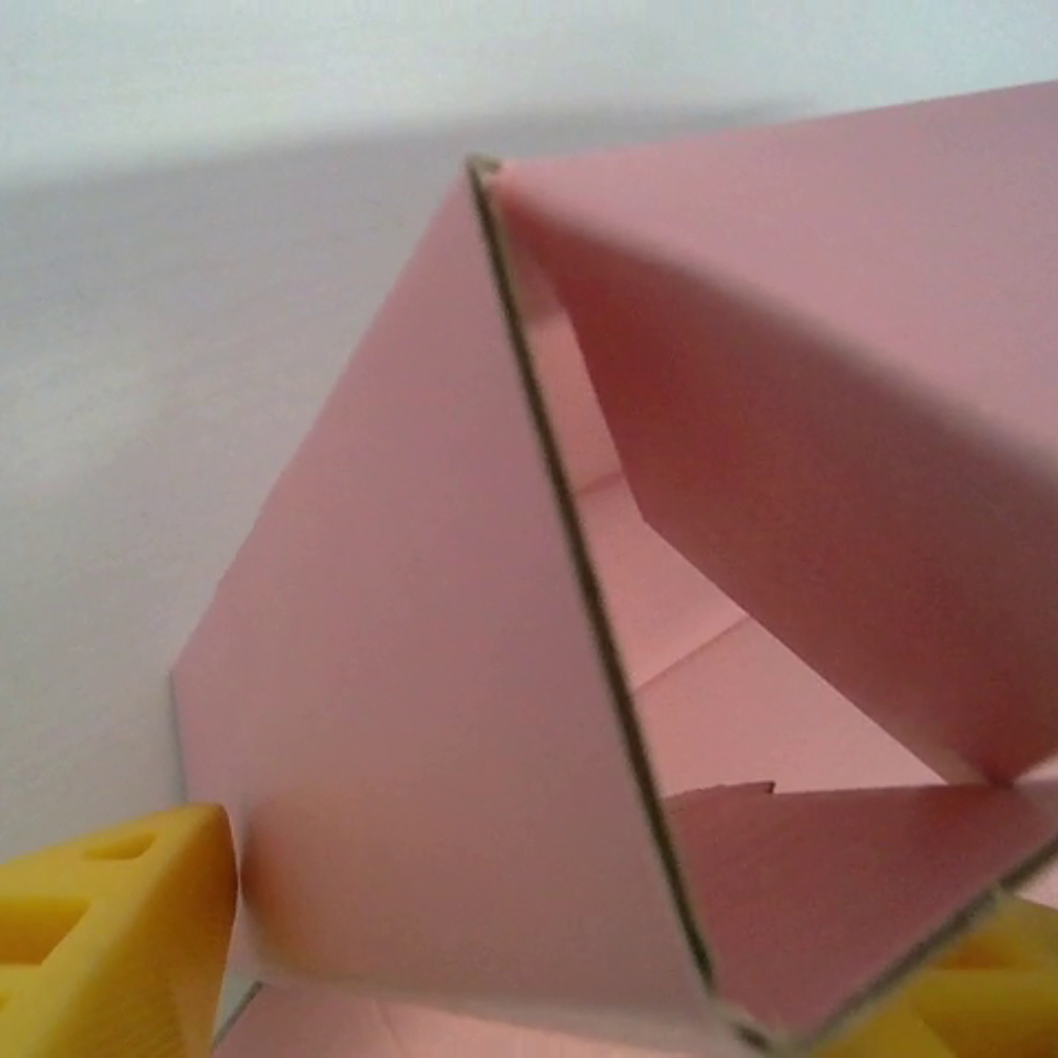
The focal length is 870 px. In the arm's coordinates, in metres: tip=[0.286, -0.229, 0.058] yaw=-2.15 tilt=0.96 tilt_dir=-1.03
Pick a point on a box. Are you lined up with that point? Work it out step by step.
Box: pixel (422, 662)
Going straight down, the gripper lands at: (323, 853)
Offset right in the image ≈ -0.023 m (measured parallel to the ground, though from here the point appears right of the landing spot)
Offset up in the image ≈ 0.012 m
Image right, in the arm's axes = (cos(yaw), sin(yaw)) = (cos(-2.15), sin(-2.15)) = (-0.547, -0.837)
Image up, in the arm's axes = (-sin(yaw), cos(yaw)) = (0.837, -0.547)
Move = offset right · image right + offset up · image up = -0.023 · (-0.547, -0.837) + 0.012 · (0.837, -0.547) = (0.023, 0.013) m
Target = tip + move = (0.286, -0.229) + (0.023, 0.013) = (0.309, -0.216) m
Length of the move = √(0.023² + 0.013²) = 0.026 m
Lined up (within 0.02 m)? 0.026 ≥ 0.02, so no
